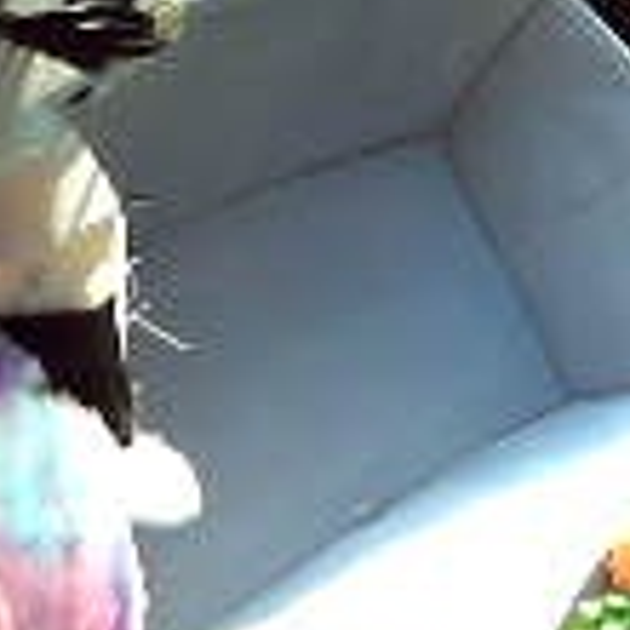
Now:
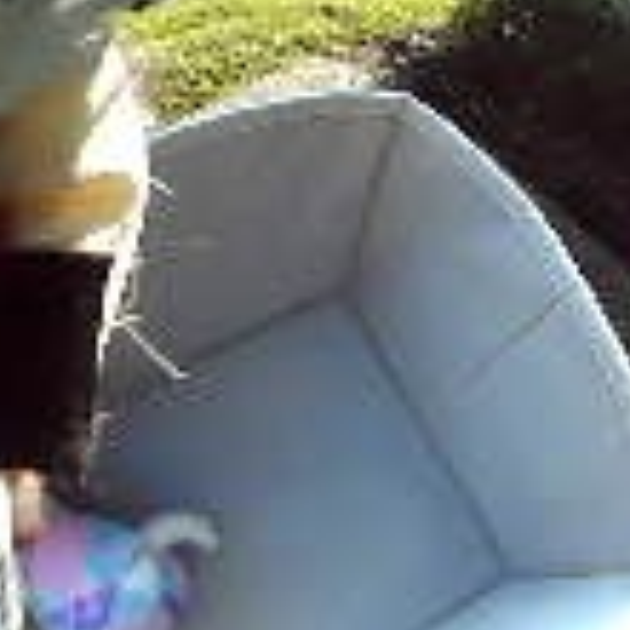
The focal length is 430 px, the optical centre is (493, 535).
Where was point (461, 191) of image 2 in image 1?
[585, 60]
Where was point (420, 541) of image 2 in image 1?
[494, 362]
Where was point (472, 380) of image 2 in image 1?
[565, 217]
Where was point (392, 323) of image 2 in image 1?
[483, 165]
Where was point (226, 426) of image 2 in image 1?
[319, 243]
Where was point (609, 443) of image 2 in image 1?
out of view
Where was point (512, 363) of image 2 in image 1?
[610, 203]
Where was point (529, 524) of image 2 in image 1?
[601, 347]
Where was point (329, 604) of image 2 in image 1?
[412, 409]
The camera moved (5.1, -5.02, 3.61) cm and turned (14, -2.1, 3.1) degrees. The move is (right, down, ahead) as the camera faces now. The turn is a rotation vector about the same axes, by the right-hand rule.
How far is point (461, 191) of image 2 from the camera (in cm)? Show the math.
Match in image 1: (585, 60)
Lens distortion: too large to triangulate
Depth ≈ 14.3 cm
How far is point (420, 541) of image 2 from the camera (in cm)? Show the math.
Match in image 1: (494, 362)
Lens distortion: too large to triangulate
Depth ≈ 26.2 cm
